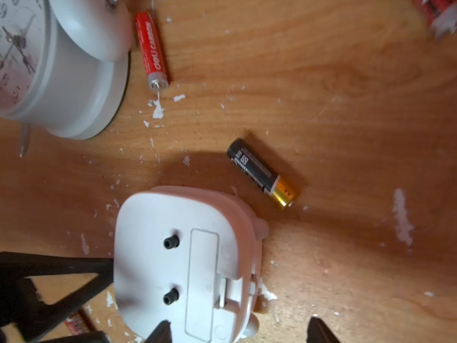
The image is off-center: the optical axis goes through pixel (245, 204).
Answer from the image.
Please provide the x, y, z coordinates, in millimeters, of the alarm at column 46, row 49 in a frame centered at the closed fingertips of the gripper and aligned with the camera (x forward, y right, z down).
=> (45, -119, -135)
